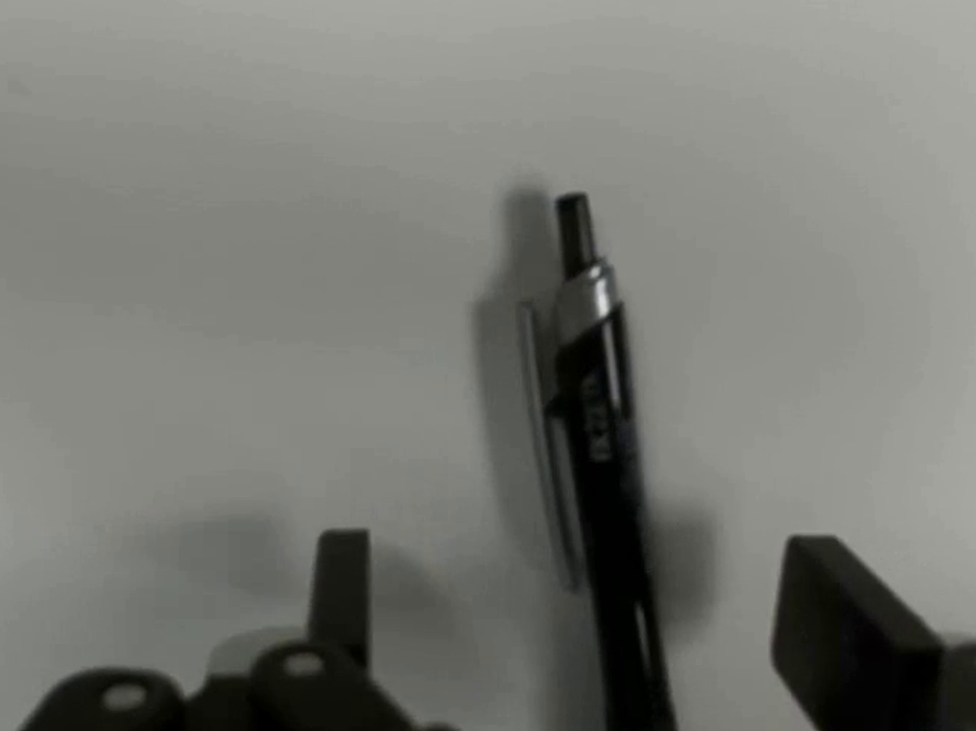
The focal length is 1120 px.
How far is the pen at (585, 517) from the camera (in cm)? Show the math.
Physical size ≈ 1.5 cm
Edges: (550, 522), (644, 510)
Size in pixels = sqrt((644 - 550)^2 + (522 - 510)^2) = 95 px
Distance = focal length * physical size / size in pixels = 1120 * 1.5 / 95 = 17.7 cm
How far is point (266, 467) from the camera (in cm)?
17.7
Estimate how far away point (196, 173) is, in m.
0.16
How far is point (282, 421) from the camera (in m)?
0.17
